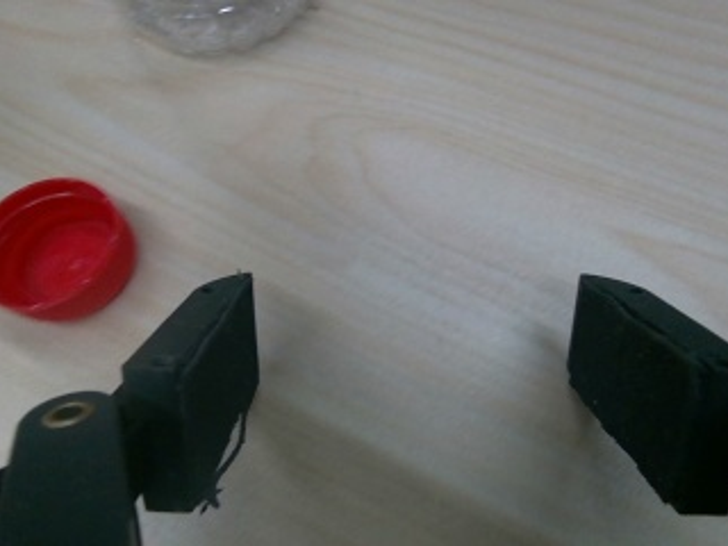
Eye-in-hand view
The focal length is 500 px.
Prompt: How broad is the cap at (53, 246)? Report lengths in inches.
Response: 1.2 inches

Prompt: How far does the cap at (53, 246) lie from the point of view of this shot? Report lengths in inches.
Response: 4.6 inches

